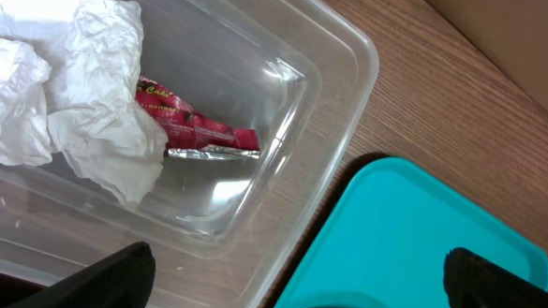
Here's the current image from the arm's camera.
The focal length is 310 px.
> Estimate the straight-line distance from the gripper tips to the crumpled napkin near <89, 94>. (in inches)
7.0 in
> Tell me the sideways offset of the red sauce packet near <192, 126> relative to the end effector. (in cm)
7.8 cm to the left
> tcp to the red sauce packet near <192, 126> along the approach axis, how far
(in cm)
13.5 cm
